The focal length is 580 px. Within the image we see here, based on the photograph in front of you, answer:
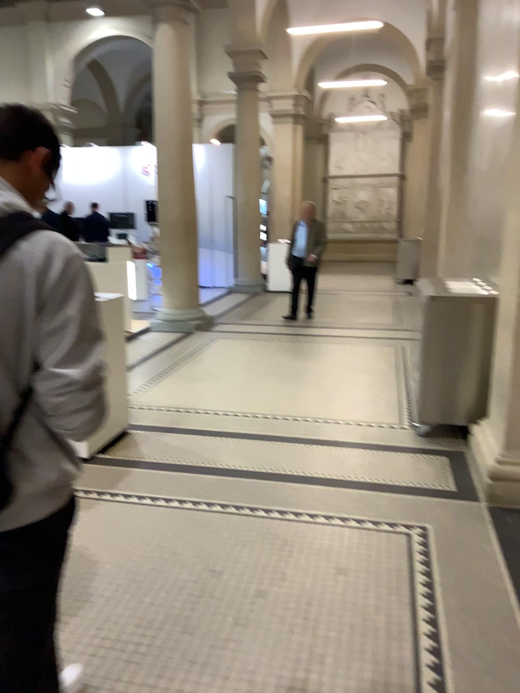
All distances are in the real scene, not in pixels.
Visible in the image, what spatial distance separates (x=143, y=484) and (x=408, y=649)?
1.79 m

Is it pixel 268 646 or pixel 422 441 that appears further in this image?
pixel 422 441

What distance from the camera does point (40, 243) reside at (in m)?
1.03

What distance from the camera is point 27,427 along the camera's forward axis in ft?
3.60

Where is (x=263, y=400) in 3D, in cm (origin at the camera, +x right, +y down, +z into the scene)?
(1, 48, 488)

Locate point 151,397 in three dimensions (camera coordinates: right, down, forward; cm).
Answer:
(-94, 46, 494)

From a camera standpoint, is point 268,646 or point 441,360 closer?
point 268,646

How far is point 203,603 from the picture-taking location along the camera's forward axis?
2316mm

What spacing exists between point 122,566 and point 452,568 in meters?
1.46

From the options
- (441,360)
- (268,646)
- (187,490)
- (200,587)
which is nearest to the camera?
(268,646)

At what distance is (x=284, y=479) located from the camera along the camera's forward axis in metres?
3.45

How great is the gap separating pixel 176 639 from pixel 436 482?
1871mm

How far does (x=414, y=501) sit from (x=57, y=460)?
8.04ft

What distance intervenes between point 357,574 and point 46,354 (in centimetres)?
196

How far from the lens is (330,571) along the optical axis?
2527mm

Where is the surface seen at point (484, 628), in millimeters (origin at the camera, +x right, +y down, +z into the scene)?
(845, 1072, 2182)

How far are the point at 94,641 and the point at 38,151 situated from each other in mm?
1758

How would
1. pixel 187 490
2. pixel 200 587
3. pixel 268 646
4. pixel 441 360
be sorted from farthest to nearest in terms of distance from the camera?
1. pixel 441 360
2. pixel 187 490
3. pixel 200 587
4. pixel 268 646

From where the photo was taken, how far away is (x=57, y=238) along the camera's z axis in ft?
3.42

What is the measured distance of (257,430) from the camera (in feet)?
14.0

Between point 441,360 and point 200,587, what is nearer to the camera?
point 200,587

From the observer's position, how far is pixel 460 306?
3793mm

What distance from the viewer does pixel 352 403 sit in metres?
4.80
